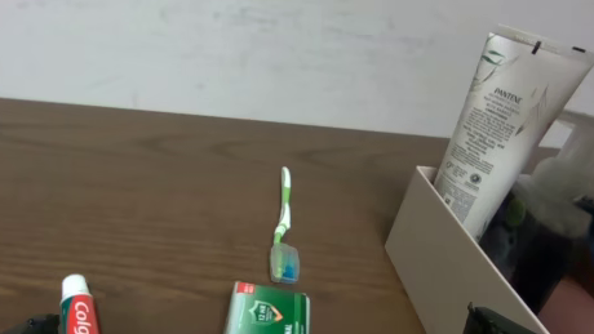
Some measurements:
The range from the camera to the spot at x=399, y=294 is 357mm.
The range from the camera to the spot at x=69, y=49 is 529mm.
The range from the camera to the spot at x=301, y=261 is 370mm.
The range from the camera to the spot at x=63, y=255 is 315mm.
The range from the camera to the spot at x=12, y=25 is 503mm.
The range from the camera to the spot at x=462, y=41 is 623mm.
